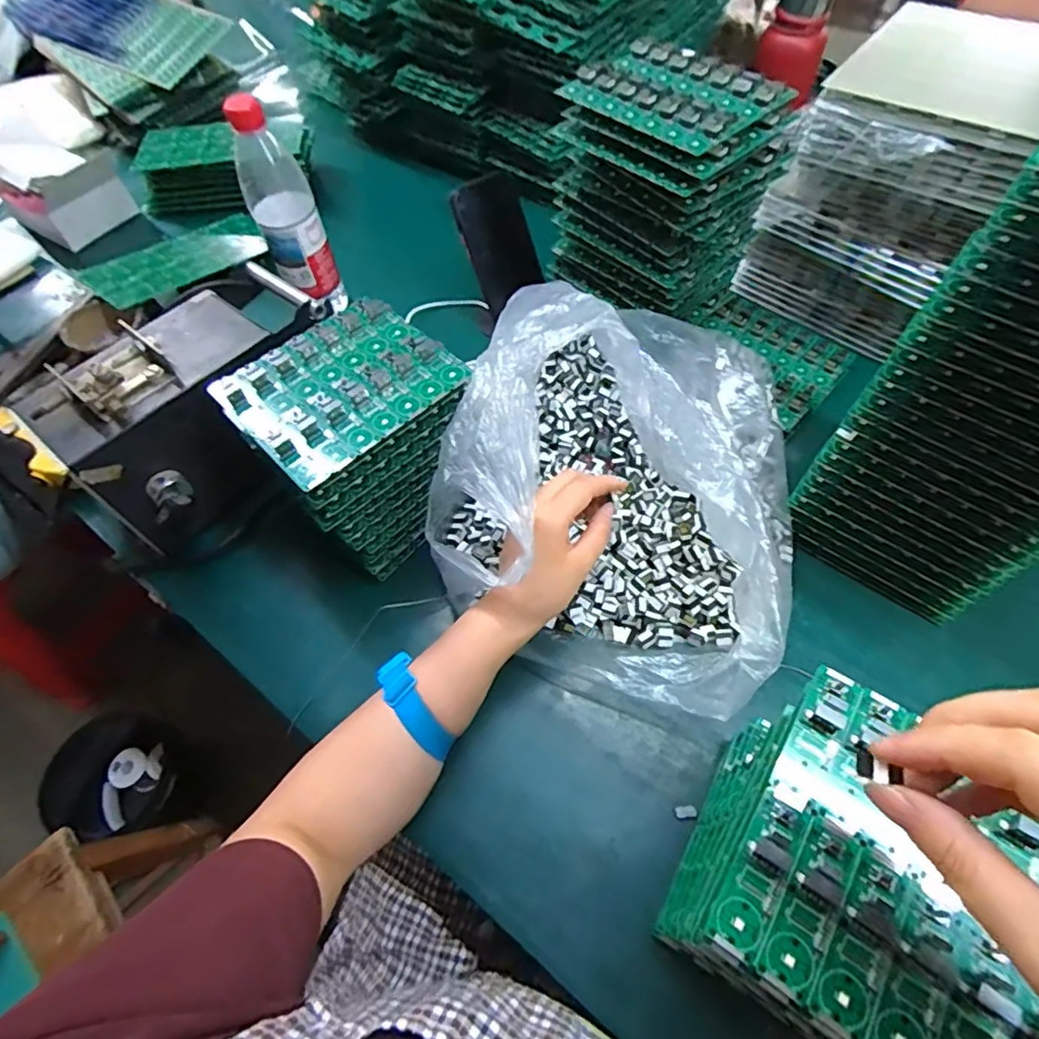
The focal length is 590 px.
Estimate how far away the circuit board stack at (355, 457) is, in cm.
49.7
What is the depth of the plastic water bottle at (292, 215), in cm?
61.9
